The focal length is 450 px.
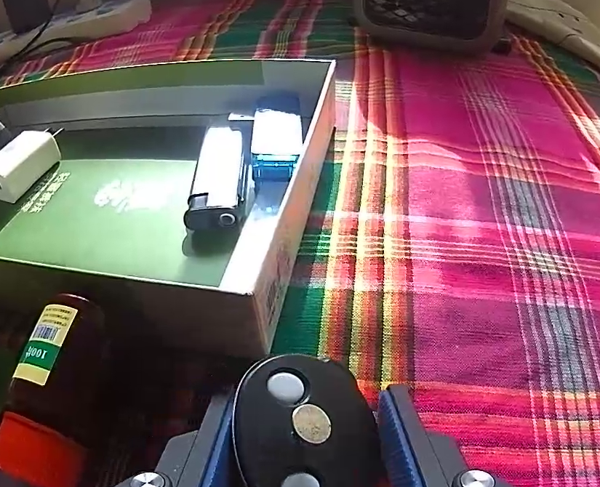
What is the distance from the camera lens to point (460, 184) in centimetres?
19.5

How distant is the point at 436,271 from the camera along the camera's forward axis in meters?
0.159

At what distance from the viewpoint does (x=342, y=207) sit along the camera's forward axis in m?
0.187

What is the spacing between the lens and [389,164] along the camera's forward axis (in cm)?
20.7

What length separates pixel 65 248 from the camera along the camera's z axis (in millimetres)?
179

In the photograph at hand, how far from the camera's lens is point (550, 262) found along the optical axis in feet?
0.522

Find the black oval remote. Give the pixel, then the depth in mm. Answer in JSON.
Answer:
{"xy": [302, 441], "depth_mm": 102}

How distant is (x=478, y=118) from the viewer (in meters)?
0.237

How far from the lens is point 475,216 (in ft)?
0.593

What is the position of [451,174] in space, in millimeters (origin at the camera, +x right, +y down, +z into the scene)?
(70, -33, 199)

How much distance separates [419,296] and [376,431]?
0.058m

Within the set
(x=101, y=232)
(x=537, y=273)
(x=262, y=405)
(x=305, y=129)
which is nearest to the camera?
(x=262, y=405)

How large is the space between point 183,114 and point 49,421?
7.33 inches

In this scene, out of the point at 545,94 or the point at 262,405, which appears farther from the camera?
the point at 545,94

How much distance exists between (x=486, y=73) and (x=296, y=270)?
0.227m

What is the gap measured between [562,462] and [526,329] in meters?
0.049

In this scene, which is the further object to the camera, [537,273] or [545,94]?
[545,94]

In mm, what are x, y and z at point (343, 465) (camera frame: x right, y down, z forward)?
(11, 55, 100)
